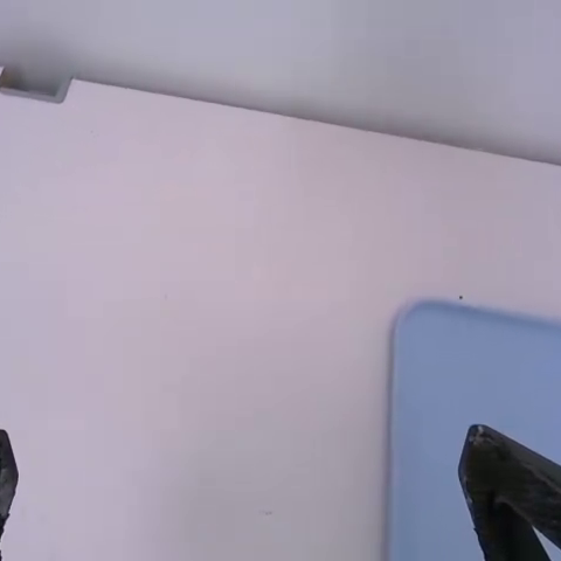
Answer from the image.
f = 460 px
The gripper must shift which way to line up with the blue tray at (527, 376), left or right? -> Right.
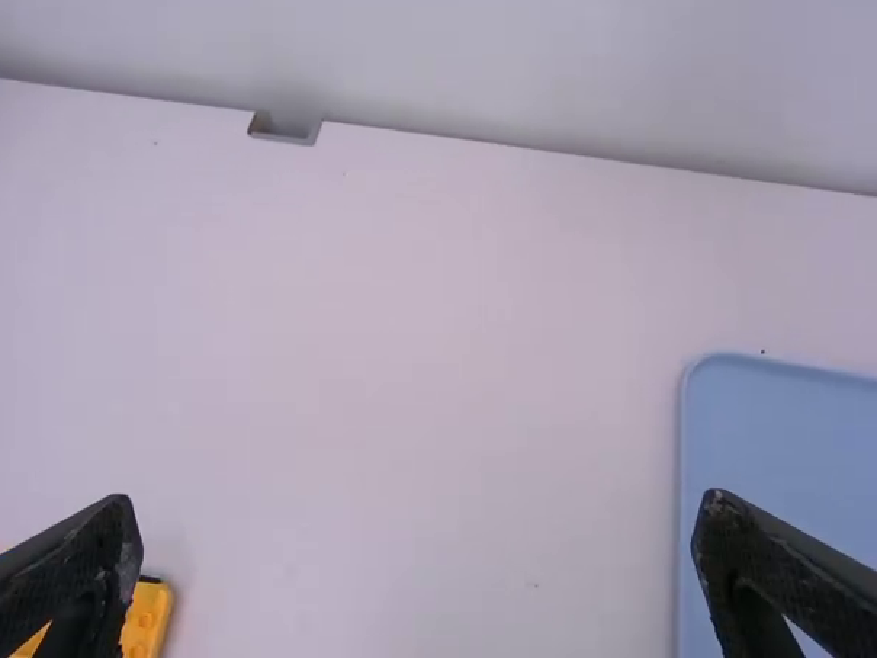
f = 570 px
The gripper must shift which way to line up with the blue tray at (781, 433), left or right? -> Right.
